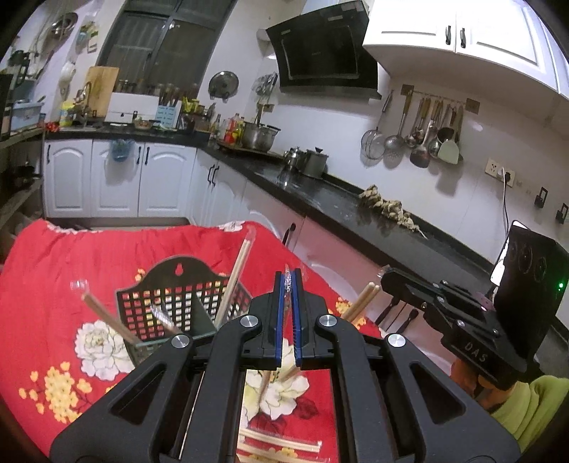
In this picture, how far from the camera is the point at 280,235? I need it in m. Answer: 0.774
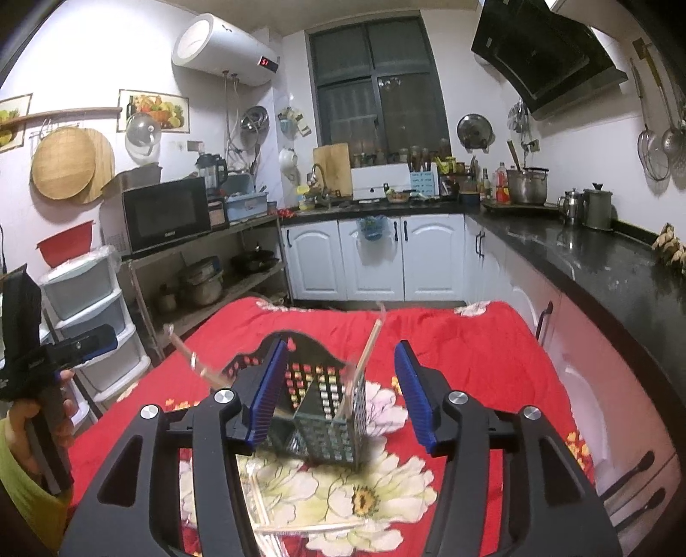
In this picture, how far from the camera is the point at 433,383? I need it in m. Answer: 0.086
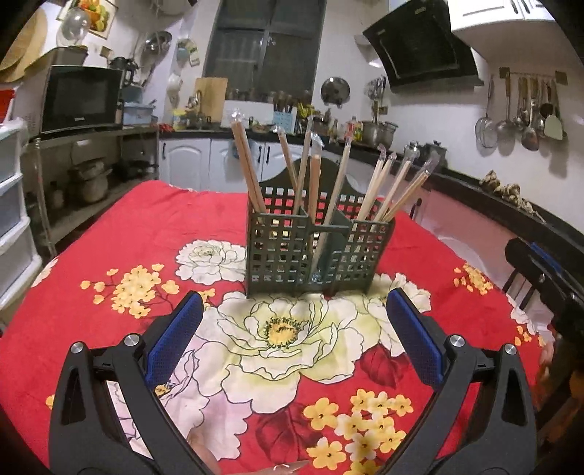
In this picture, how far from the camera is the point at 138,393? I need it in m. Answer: 0.040
